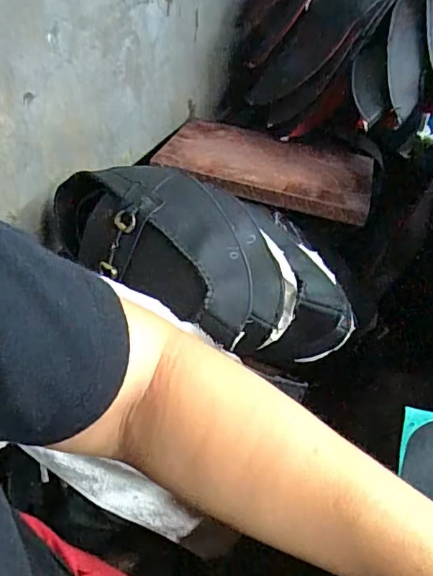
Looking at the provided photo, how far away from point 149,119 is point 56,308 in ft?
1.763

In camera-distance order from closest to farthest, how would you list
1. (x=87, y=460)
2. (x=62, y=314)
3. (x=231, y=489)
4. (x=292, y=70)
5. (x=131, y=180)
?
(x=62, y=314) → (x=231, y=489) → (x=87, y=460) → (x=131, y=180) → (x=292, y=70)

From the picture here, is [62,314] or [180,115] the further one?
[180,115]

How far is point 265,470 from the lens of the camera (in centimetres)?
24.2

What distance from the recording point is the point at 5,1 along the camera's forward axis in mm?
461

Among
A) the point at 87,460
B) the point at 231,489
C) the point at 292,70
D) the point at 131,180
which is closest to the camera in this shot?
the point at 231,489

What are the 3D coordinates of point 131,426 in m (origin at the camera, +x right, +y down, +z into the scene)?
(-0.044, 0.072, 0.263)

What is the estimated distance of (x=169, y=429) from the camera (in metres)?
0.256

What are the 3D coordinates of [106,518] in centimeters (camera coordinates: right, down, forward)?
(-10.0, 21.0, 46.2)

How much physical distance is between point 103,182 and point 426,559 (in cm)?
44.2

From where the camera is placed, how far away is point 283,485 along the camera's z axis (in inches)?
9.41

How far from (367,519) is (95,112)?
21.12 inches

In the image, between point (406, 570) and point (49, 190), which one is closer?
point (406, 570)

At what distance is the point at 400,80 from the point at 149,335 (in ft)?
1.548

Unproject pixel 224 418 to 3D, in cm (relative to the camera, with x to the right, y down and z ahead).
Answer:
(0.4, 6.4, 24.9)

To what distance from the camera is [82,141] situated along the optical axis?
2.000ft

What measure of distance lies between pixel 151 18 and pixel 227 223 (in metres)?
0.293

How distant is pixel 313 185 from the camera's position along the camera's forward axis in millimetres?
644

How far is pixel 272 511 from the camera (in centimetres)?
24.1

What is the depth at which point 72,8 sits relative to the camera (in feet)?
1.711

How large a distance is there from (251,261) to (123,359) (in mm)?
268

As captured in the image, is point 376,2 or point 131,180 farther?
point 376,2

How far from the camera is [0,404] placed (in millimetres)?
199
